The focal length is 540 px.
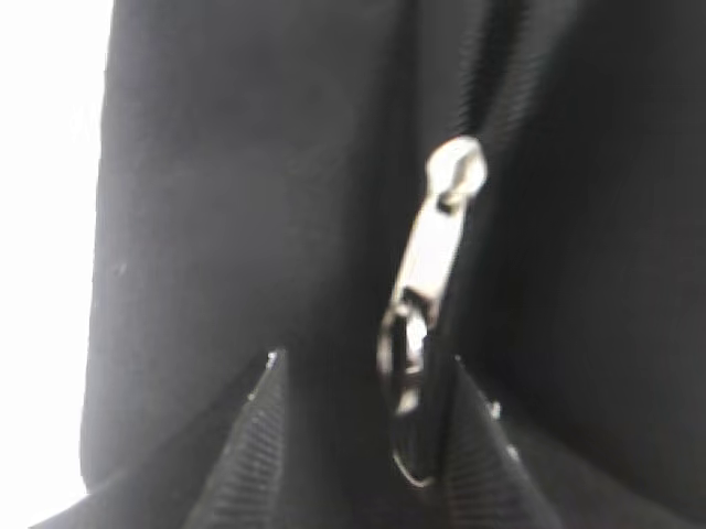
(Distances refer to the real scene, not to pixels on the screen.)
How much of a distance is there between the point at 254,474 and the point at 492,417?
0.130 feet

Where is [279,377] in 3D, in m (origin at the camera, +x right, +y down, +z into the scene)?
(-0.014, 0.026, 0.106)

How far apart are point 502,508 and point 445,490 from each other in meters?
0.037

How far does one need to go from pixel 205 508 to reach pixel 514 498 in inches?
1.53

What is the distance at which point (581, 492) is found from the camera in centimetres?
6.9

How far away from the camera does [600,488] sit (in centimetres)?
7.0

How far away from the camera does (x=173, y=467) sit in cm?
7.4

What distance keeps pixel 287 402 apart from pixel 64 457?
3.63 inches

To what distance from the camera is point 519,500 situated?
6.9cm

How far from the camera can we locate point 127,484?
0.070 m

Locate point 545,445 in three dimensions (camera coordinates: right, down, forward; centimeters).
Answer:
(2.9, 3.0, 8.1)

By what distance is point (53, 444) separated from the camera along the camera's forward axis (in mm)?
168

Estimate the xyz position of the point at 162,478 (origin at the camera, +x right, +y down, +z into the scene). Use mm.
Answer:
(-25, 30, 71)

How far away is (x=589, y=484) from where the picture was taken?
7.1cm

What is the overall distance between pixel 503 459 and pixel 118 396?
9.1cm

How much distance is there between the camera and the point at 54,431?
171 mm

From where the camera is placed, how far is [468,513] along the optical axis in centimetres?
9.6
